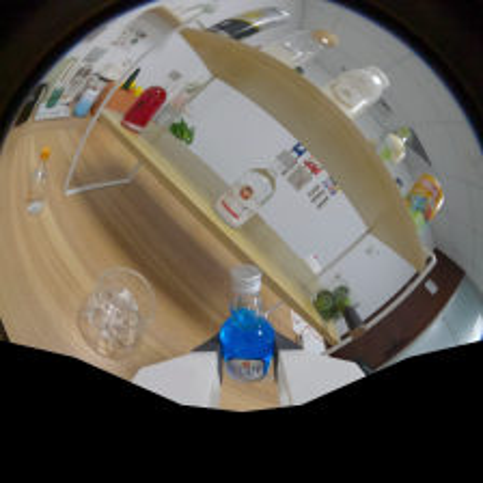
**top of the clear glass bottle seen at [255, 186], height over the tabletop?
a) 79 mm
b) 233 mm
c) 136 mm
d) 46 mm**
b

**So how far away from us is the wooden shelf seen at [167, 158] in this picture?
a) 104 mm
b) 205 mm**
b

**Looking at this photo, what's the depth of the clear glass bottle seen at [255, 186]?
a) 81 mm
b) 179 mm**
b

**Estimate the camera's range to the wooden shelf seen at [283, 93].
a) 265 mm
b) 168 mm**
b

